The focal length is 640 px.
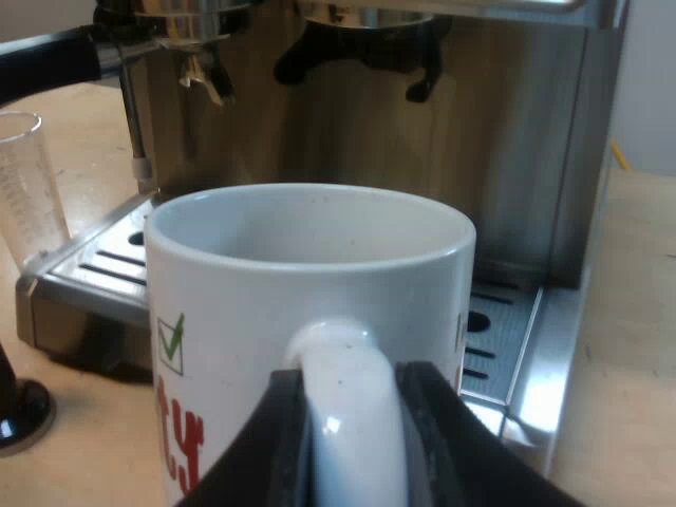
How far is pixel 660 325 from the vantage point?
1.426ft

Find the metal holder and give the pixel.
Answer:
(183, 16)

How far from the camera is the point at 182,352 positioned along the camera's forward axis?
0.458ft

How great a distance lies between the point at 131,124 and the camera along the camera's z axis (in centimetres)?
43.6

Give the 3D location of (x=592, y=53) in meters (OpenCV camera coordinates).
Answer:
(0.120, -0.104, 0.320)

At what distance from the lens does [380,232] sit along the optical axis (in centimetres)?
19.5

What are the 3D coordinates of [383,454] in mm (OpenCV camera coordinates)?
(5, 28, 95)

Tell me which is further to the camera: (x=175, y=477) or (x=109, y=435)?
(x=109, y=435)

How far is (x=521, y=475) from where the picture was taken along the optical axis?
0.244ft

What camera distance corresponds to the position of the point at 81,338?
0.388 metres

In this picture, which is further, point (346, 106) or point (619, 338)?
point (619, 338)

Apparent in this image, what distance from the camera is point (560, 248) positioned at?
0.375 metres

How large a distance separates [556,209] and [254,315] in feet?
0.903

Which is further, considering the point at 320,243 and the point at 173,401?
the point at 320,243

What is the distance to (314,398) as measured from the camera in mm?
101

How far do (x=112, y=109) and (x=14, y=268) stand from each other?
33.2cm

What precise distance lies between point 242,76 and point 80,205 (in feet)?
0.872

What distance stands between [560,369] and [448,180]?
0.125 metres
